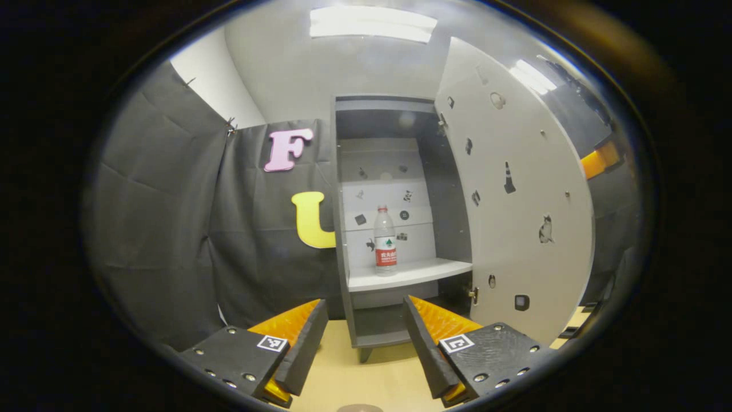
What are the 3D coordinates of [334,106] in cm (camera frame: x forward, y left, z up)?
(47.0, 9.2, 35.2)

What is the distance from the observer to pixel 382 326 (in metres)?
0.444

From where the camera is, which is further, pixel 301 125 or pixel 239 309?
pixel 301 125

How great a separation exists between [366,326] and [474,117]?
0.732m

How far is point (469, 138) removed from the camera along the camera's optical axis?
390mm

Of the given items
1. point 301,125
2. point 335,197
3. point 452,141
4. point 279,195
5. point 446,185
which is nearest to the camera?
point 335,197

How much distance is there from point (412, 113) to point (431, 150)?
0.596 ft

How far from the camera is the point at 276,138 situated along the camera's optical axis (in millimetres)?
936

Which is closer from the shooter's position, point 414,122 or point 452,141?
point 452,141

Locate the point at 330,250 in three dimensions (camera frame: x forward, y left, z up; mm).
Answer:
(756, 146, -209)

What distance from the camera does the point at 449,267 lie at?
0.457 metres

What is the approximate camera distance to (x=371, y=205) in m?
0.699

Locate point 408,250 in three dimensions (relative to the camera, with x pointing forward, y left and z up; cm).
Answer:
(67.7, -16.8, -18.5)

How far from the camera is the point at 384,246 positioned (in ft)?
1.596

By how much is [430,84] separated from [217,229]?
2.573 metres

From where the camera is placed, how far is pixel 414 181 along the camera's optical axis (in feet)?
2.409

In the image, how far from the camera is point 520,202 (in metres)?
0.254

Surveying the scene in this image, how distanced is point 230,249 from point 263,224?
243 millimetres

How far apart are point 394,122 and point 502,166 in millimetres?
446

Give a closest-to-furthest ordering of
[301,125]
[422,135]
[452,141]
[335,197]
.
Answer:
[335,197] → [452,141] → [422,135] → [301,125]

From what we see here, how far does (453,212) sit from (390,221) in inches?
8.32

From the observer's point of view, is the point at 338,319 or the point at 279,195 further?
the point at 279,195

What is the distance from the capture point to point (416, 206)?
70.8cm
